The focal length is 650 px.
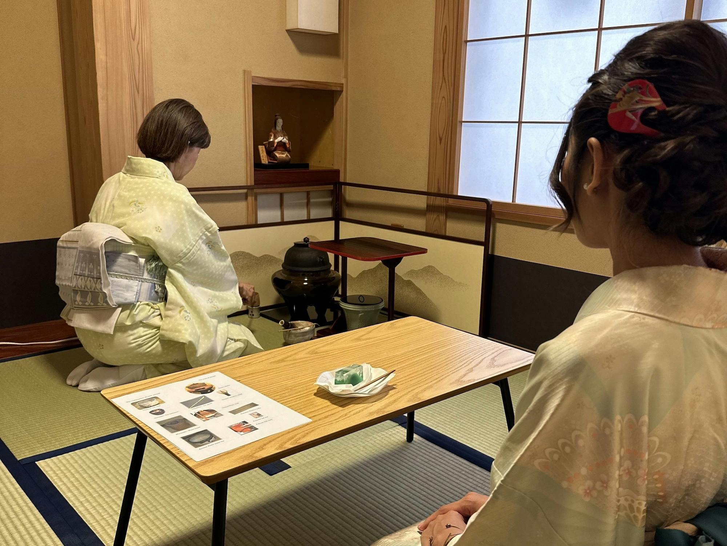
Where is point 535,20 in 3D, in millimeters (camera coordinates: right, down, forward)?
(875, -1283, 3332)

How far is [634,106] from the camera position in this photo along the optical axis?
2.35ft

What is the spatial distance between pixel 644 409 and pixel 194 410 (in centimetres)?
107

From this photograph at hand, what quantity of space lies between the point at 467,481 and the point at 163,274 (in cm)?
156

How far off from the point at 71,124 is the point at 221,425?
2843 mm

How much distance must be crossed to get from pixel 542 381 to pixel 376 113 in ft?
12.2

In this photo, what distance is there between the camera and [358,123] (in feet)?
14.5

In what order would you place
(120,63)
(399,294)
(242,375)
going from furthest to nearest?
1. (399,294)
2. (120,63)
3. (242,375)

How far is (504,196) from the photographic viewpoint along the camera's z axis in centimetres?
362

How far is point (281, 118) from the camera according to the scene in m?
4.41

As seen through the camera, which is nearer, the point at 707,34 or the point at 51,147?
the point at 707,34

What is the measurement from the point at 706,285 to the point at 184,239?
236 cm

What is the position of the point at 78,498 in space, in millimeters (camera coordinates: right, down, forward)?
(-901, 711, 2068)

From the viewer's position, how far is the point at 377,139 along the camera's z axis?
14.1ft

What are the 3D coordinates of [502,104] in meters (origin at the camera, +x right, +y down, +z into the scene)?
(0.76, -0.92, 3.56)

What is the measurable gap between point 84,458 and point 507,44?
2824 millimetres

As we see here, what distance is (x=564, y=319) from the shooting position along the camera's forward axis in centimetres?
333

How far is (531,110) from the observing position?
341 cm

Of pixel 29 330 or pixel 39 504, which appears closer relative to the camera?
pixel 39 504

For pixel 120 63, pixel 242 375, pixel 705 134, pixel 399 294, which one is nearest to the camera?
pixel 705 134

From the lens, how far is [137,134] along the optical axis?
10.0 feet

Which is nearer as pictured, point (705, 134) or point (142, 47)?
point (705, 134)

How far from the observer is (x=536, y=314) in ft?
11.3
